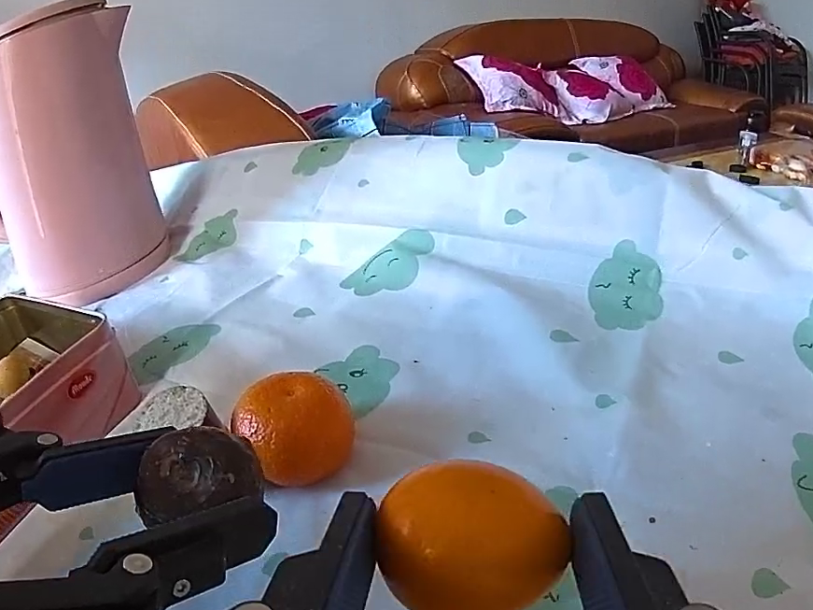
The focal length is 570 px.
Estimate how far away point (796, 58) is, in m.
3.052
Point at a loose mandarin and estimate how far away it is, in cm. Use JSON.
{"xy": [293, 428], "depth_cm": 19.7}
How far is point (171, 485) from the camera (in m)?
0.143
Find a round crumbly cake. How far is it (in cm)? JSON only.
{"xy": [175, 407], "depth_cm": 20.2}
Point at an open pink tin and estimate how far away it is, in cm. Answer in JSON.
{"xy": [76, 385], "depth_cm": 22.0}
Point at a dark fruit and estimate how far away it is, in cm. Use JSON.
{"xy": [197, 475], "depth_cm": 14.6}
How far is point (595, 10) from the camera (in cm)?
306.2
